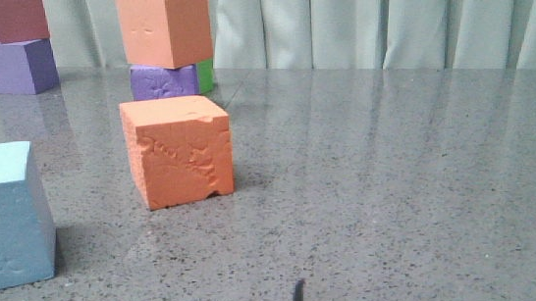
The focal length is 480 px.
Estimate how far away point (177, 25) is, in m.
0.436
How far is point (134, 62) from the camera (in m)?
0.468
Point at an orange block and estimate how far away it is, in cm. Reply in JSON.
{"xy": [178, 139], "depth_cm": 31.8}
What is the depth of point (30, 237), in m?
0.254
